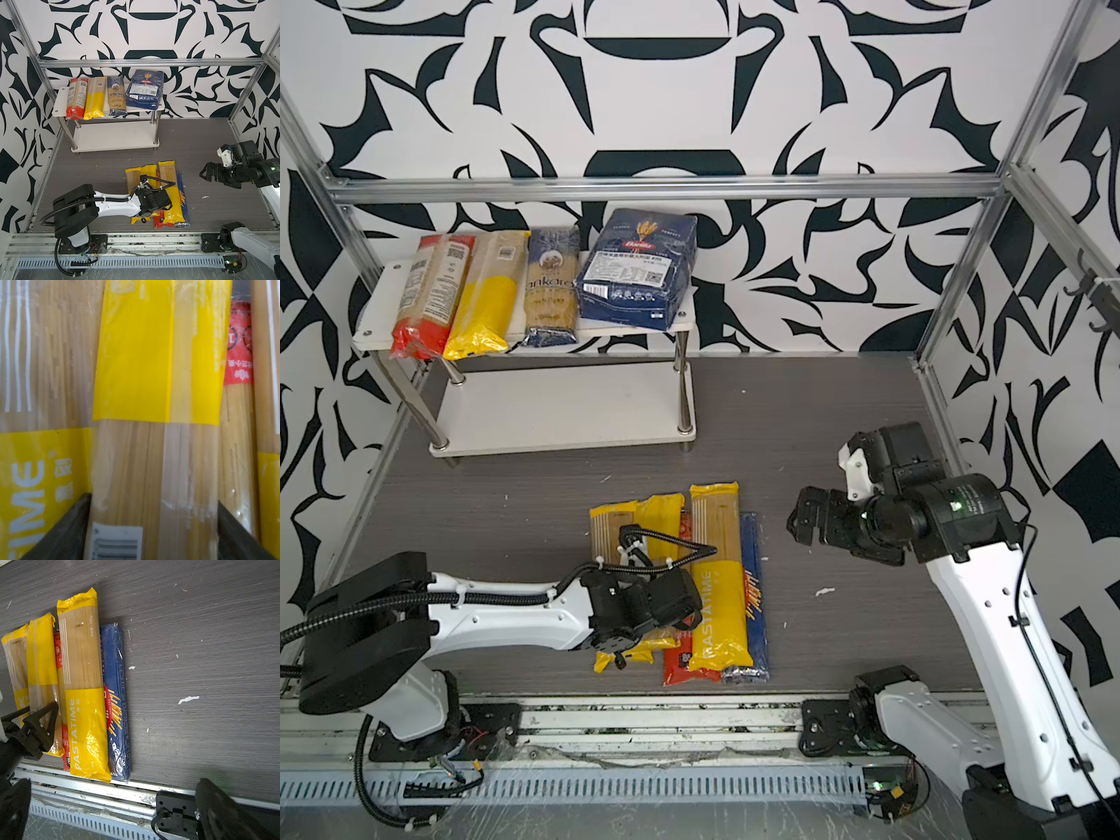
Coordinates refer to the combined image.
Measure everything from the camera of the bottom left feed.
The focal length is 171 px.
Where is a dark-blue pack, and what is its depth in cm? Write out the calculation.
Pixel: (116, 683)
Opposite edges: (106, 703), (126, 702)
Size in pixels = sqrt((126 - 106)**2 + (703 - 702)**2) = 20 px
Actual size ~ 3.8 cm
Depth = focal length * actual size / size in pixels = 171 * 3.8 / 20 = 32.5 cm
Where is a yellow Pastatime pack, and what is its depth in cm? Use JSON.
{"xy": [17, 661], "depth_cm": 39.4}
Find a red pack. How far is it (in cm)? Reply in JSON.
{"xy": [57, 648], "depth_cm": 35.1}
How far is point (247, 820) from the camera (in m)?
0.064
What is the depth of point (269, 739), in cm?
26.2
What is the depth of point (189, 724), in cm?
30.1
